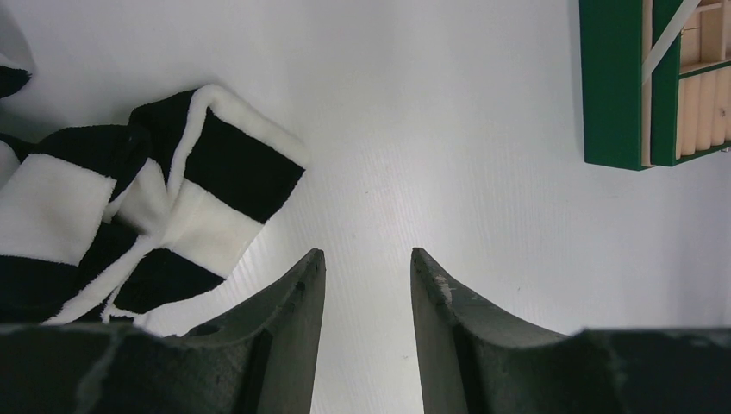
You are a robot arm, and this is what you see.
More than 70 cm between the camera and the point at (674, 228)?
No

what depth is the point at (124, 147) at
20.8 cm

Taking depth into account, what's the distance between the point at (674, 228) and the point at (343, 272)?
38.3 cm

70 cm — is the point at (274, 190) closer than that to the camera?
Yes

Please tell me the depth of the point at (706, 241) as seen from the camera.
43.9 cm

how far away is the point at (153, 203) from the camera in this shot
24.1 cm

